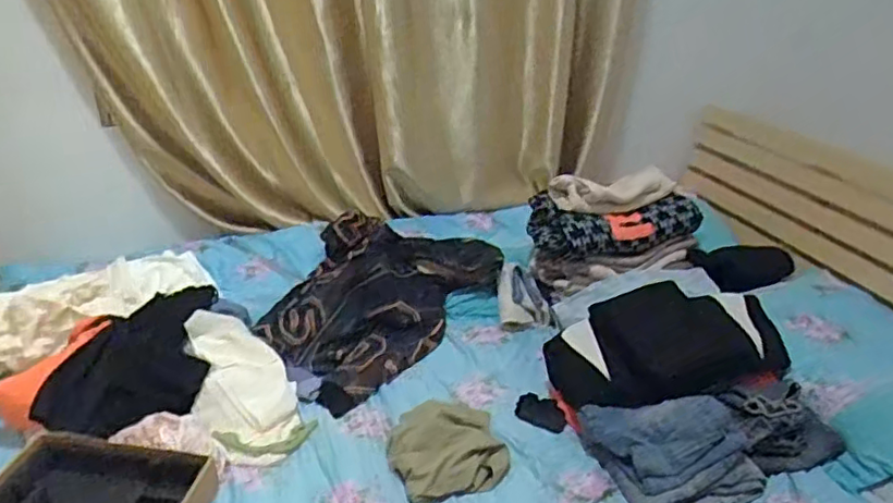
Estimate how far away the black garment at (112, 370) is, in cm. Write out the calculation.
Opposite edges: (30, 417), (208, 363)
Real size ~ 39.8 cm
Size in the image = sqrt((208 - 30)**2 + (417 - 363)**2) = 186 px
Focal length ~ 670 px
Distance = focal length * real size / size in the image = 670 * 39.8 / 186 = 143.4 cm
